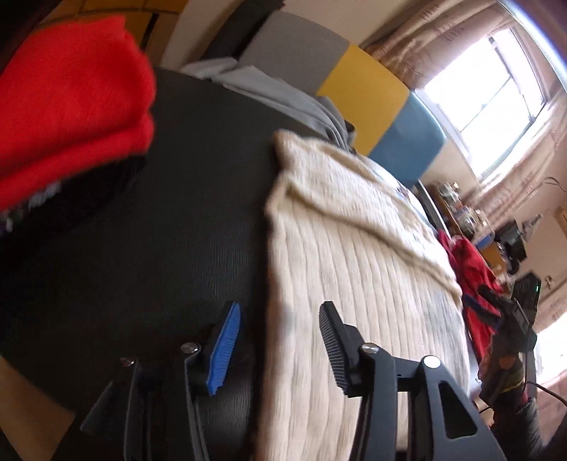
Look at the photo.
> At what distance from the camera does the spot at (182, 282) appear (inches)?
5.3 inches
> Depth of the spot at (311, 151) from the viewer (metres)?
0.280 metres
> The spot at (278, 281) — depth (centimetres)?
15.7 centimetres
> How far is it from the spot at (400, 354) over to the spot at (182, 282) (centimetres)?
21.2 centimetres
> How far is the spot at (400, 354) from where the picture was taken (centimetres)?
17.9 centimetres
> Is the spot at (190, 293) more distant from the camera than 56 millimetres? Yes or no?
Yes
